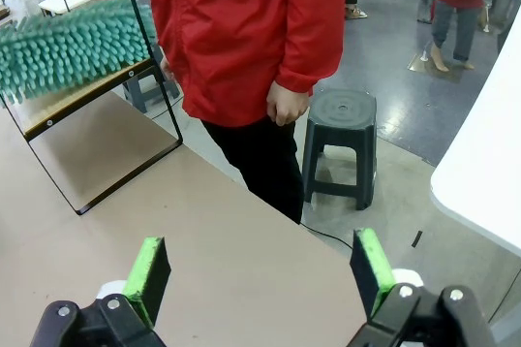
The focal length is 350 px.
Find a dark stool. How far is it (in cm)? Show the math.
Pixel: (342, 109)
Endpoints: (336, 194), (347, 88)
Size in the image = sqrt((347 - 336)^2 + (194 - 88)^2) = 107 px
True size ≈ 44.2 cm
Depth = focal length * true size / size in the image = 350 * 44.2 / 107 = 144.6 cm
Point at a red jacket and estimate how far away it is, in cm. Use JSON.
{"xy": [236, 8], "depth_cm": 56.9}
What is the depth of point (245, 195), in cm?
47.1
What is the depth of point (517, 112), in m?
0.50
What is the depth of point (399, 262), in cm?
117.1
